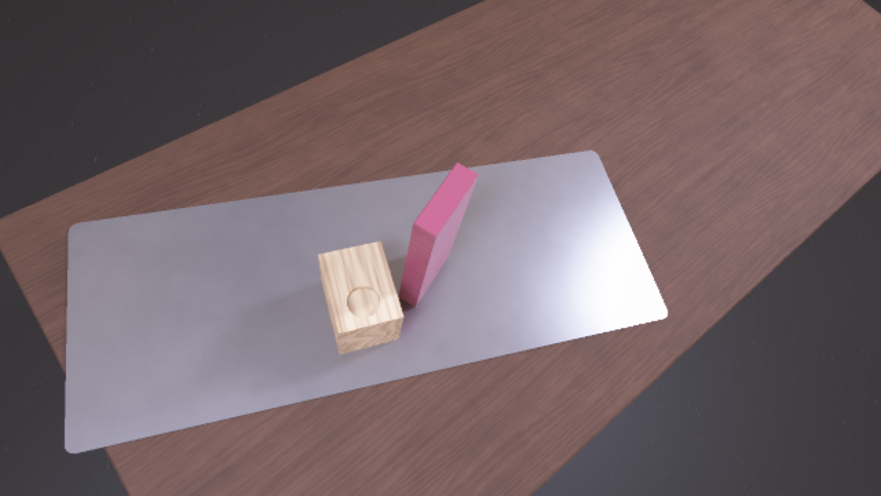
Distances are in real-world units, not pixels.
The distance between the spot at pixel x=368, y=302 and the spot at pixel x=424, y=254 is 7.7 cm.
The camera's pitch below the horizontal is 63°.
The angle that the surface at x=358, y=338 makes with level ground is 90°.
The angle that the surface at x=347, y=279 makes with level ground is 0°.
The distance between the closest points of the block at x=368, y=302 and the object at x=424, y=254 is 1.2 cm.
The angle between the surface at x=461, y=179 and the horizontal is 1°.
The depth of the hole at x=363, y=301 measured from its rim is 0.6 cm.
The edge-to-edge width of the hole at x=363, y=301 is 2.9 cm.
